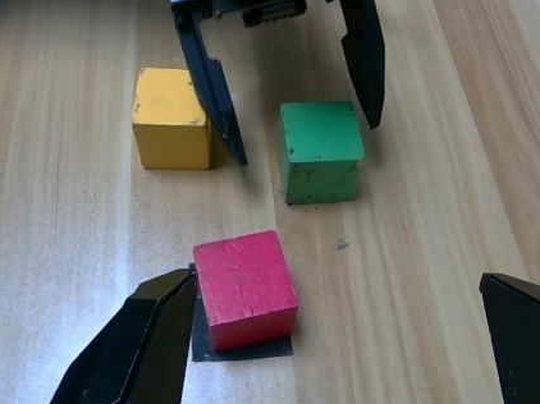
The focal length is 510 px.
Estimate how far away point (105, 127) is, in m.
0.310
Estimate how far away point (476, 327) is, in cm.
26.8
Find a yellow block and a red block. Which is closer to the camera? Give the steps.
Yellow block: pixel (172, 124), depth ≈ 27.0 cm
Red block: pixel (246, 284), depth ≈ 23.1 cm
Compare the depths: 23.1 < 27.0
Closer: red block
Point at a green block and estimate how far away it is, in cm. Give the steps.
Position in the image: (320, 150)
Edge pixels: (321, 102), (321, 202)
Size in the image = 202 - 102 = 100 px
Real size ≈ 5.6 cm
Depth = focal length * real size / size in the image = 510 * 5.6 / 100 = 28.6 cm
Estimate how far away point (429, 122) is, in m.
0.337
